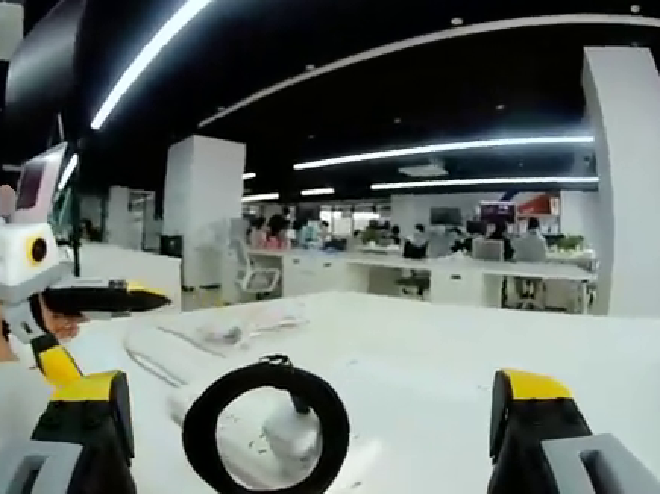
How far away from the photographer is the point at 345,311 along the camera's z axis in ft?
2.82

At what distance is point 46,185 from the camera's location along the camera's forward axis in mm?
600

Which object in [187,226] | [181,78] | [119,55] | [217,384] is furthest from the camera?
[187,226]

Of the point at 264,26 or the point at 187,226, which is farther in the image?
the point at 187,226

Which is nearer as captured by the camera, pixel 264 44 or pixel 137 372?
pixel 137 372

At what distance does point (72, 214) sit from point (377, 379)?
1710mm

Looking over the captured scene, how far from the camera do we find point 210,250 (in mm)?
4473

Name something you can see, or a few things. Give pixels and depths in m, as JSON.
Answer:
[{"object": "power strip", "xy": [240, 434], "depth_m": 0.233}]

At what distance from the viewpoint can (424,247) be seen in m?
3.11

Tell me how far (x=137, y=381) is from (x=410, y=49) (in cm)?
333.6

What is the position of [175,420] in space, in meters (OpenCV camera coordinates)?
(-0.159, 0.184, 0.272)

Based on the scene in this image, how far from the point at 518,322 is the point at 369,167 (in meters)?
4.82

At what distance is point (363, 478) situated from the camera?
212 millimetres

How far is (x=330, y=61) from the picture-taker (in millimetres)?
2854

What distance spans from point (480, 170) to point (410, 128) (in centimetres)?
142.3

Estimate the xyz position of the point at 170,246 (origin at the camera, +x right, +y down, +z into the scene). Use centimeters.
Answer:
(-239.7, -0.1, 442.3)

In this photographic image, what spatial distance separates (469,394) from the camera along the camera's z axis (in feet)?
1.16

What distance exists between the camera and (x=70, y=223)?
4.240 feet
